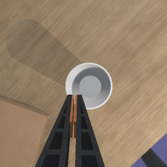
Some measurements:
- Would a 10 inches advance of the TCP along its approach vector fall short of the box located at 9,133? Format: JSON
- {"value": false}
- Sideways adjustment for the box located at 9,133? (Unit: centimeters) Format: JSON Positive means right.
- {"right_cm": -16.2}
